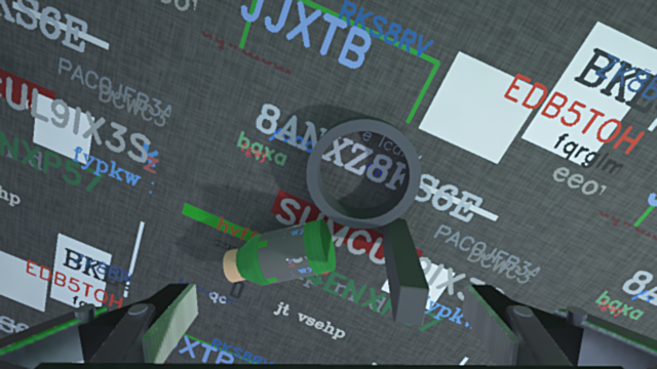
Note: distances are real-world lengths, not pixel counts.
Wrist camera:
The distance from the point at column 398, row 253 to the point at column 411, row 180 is 0.061 meters.
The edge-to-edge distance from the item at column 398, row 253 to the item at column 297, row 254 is 0.045 meters.
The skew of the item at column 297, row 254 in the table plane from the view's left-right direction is 17°.
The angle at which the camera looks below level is 71°.
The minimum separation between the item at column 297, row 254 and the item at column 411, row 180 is 0.008 meters.
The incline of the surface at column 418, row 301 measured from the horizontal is 0°.
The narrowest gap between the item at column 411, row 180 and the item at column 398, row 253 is 0.004 meters.
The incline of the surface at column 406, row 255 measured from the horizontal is 90°.
